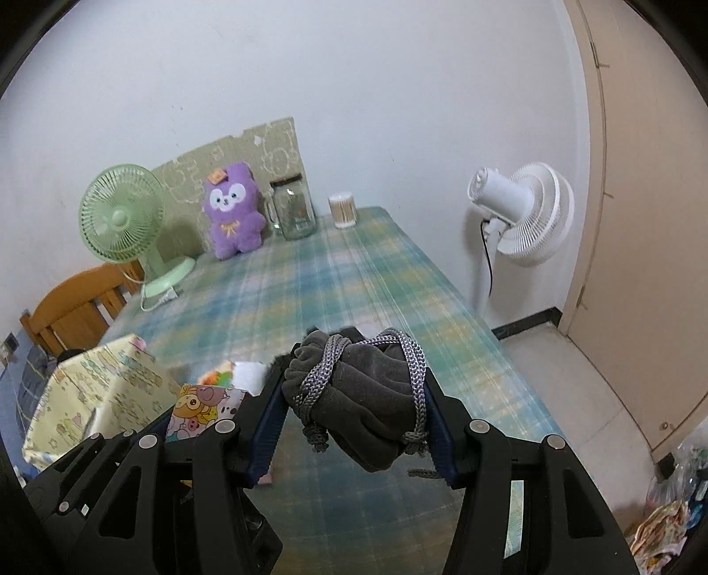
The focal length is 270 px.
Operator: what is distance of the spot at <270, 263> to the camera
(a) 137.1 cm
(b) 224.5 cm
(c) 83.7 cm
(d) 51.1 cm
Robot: d
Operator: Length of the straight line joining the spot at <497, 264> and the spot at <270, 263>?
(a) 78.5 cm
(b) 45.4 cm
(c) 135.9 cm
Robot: a
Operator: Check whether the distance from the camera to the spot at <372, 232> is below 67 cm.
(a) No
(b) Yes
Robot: b
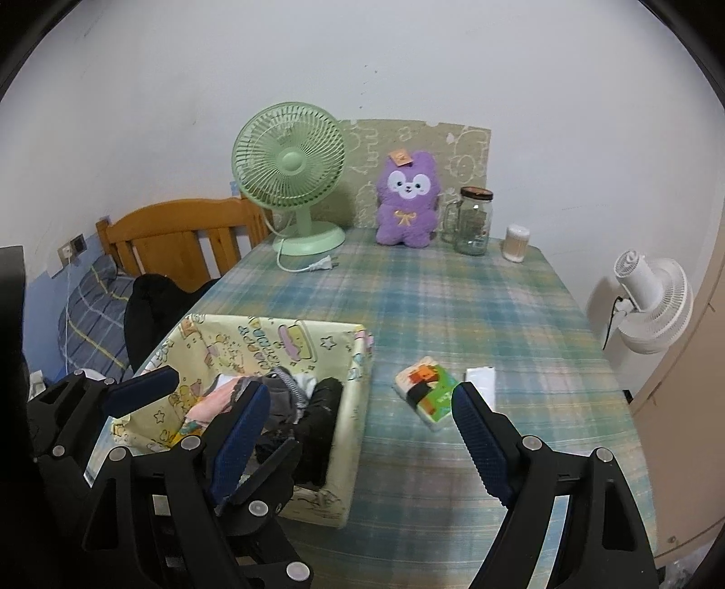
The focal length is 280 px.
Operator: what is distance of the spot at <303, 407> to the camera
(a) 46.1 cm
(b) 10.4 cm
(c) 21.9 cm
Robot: c
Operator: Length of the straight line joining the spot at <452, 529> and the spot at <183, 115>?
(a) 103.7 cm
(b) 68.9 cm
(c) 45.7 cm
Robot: a
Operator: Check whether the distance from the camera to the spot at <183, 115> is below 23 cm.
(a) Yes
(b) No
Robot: b
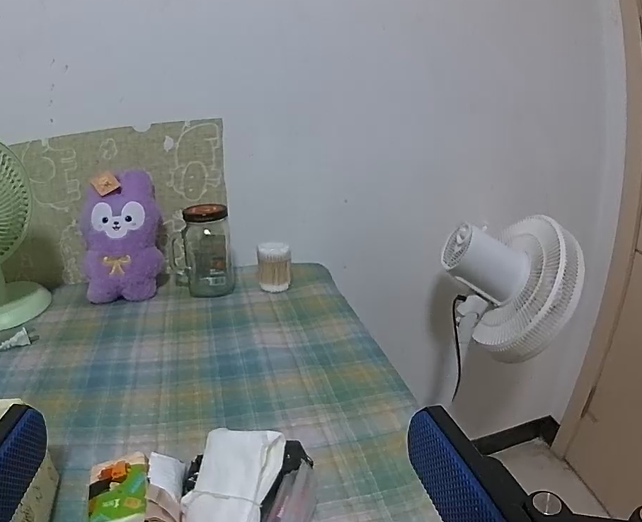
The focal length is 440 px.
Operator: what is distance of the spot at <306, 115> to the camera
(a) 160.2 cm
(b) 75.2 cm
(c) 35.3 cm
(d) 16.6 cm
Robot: b
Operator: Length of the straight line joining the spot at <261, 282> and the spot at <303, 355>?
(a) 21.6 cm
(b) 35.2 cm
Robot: a
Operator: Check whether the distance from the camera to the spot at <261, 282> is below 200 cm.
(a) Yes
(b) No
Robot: a
